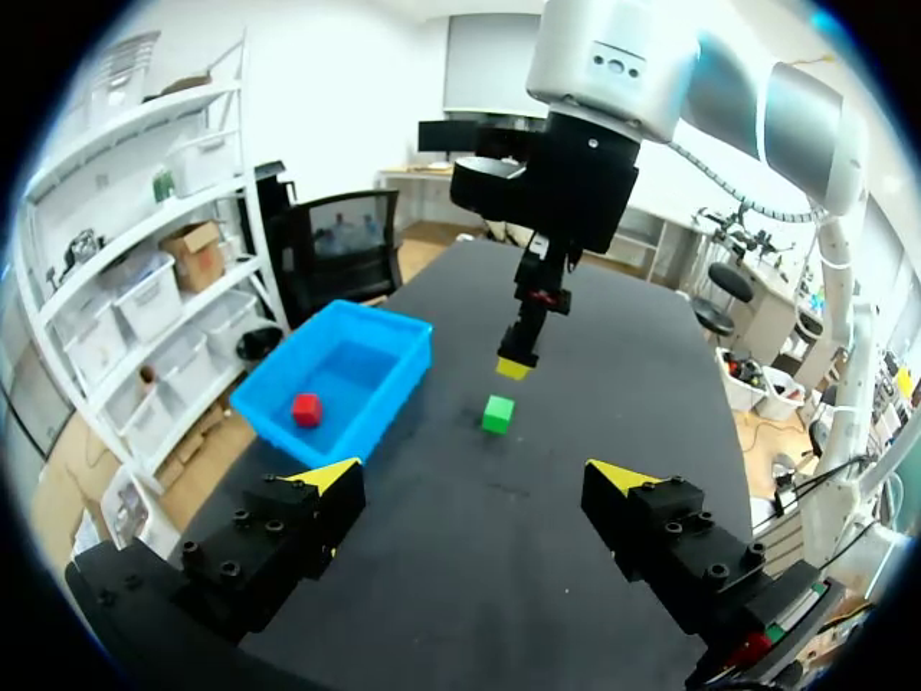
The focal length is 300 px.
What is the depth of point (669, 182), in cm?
207.8
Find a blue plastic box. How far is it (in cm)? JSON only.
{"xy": [356, 356], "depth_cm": 43.5}
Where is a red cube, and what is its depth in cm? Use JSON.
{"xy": [308, 409], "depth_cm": 31.6}
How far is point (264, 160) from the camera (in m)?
1.24
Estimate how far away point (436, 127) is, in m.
2.40
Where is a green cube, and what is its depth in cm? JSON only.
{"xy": [497, 418], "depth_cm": 34.1}
